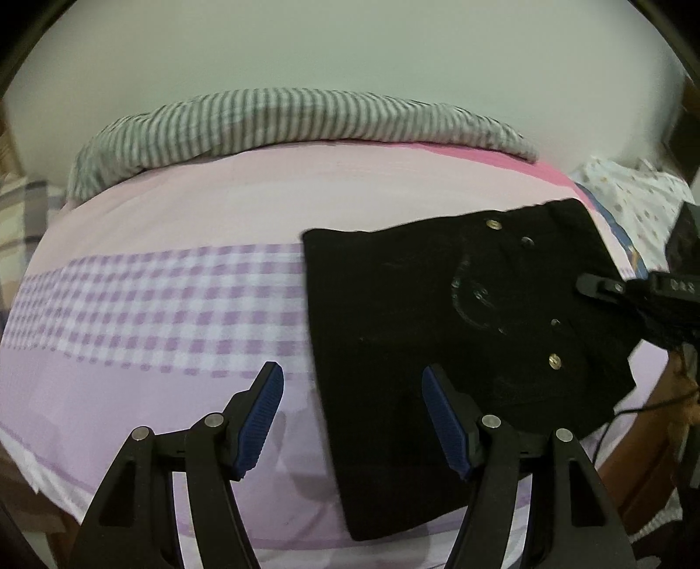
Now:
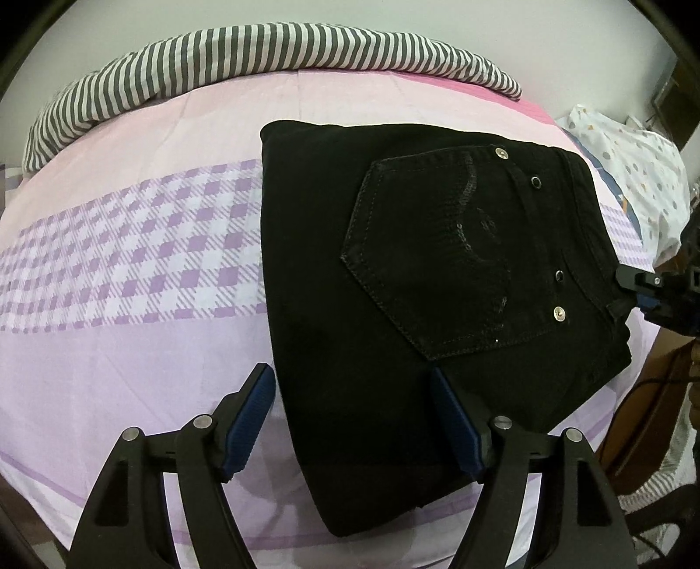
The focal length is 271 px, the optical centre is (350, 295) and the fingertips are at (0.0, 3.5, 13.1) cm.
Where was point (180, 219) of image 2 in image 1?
[241, 293]
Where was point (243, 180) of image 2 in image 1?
[294, 263]
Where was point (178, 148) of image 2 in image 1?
[232, 218]
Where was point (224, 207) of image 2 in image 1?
[279, 287]
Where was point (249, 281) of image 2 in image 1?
[302, 355]
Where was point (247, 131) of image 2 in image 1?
[295, 212]
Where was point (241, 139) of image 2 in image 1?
[289, 218]
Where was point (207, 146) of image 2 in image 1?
[259, 221]
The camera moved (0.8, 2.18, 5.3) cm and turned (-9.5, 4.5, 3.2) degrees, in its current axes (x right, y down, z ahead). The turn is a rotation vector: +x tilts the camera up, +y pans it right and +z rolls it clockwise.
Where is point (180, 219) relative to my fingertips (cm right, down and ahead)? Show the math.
Match in image 1: (241, 293)
Lens distortion: too large to triangulate
Depth by eye: about 16.2 cm
Right of the camera: about -12.3 cm
Down from the camera: about -5.4 cm
From the fingertips = (right, down, depth) - fingertips = (-12.3, -5.4, 16.2) - (0.0, 3.5, 13.1) = (-12.3, -8.9, 3.1) cm
Would the fingertips close on that exact spot? no
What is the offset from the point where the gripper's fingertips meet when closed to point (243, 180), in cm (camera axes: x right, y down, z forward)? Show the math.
Match in image 1: (294, 263)
Lens distortion: too large to triangulate
Depth by eye: about 18.4 cm
Right of the camera: about -8.2 cm
Down from the camera: about -8.9 cm
From the fingertips = (right, down, depth) - fingertips = (-8.2, -8.9, 18.4) - (0.0, 3.5, 13.1) = (-8.2, -12.4, 5.3) cm
Would the fingertips close on that exact spot? no
